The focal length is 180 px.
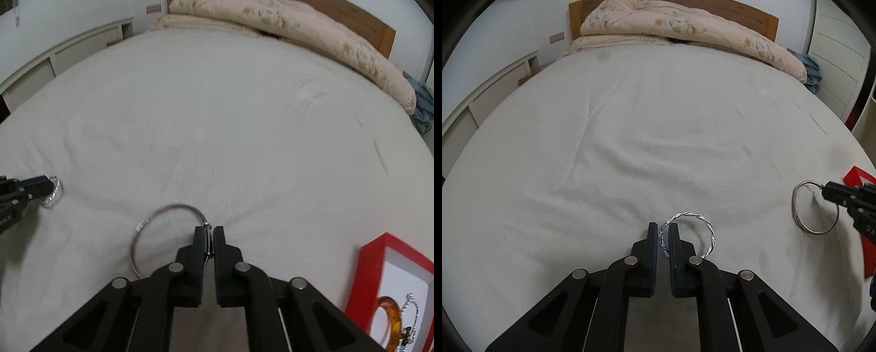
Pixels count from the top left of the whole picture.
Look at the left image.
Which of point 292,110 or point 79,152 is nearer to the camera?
point 79,152

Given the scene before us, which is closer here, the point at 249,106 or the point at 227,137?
the point at 227,137

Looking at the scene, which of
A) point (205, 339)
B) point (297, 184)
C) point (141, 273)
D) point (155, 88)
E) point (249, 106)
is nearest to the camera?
point (205, 339)

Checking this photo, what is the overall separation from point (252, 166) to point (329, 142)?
0.14 m

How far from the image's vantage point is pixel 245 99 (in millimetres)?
280

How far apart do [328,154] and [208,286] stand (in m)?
0.22

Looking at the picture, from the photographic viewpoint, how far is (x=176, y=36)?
0.67 m

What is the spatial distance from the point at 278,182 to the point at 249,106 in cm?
14.4

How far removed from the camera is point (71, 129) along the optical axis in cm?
22.2

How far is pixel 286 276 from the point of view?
0.12 m

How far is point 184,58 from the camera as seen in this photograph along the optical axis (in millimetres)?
411

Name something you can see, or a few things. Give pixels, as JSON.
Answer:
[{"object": "silver chain", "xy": [412, 307]}, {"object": "bracelet", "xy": [56, 191]}, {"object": "red jewelry box", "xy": [369, 263]}, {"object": "amber bangle", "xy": [391, 316]}, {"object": "plain silver bangle", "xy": [151, 217]}]

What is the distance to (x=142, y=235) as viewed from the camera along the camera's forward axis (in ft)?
0.46

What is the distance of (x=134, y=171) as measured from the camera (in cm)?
17.8

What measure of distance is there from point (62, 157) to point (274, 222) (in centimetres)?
27.5

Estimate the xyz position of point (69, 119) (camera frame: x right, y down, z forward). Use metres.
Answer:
(-0.264, -0.106, 0.241)

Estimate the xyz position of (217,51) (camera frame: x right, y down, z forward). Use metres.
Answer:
(0.005, -0.384, 0.470)

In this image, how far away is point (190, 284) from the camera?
6.5 centimetres
